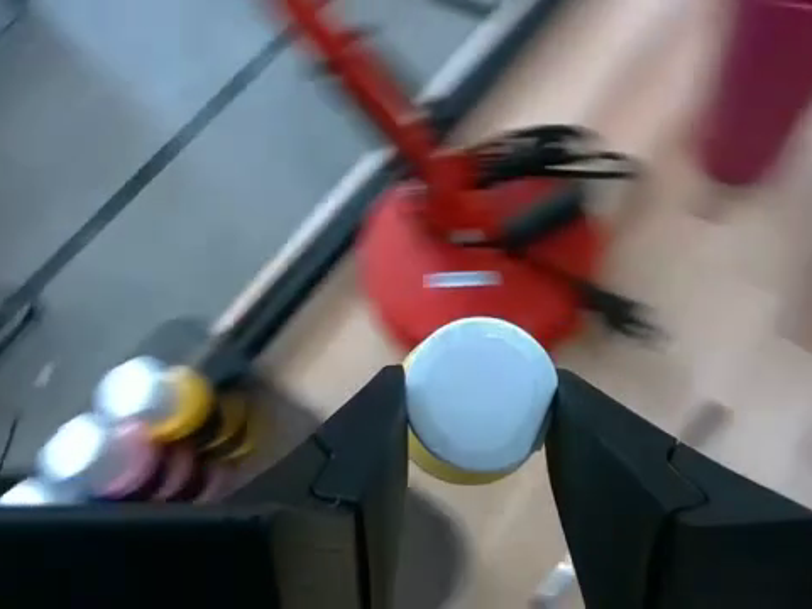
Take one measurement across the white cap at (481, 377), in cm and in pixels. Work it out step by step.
True size ≈ 2.7 cm
Endpoints: (481, 318), (481, 472)
Size in the image = 472 - 318 = 154 px
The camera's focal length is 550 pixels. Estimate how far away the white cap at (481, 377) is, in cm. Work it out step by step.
Depth = focal length × true size / size in the image = 550 × 2.7 / 154 = 9.6 cm
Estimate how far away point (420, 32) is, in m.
1.68
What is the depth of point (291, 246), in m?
0.38
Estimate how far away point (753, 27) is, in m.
0.24
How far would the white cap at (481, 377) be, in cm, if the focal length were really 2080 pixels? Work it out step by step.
Depth = focal length × true size / size in the image = 2080 × 2.7 / 154 = 36.5 cm
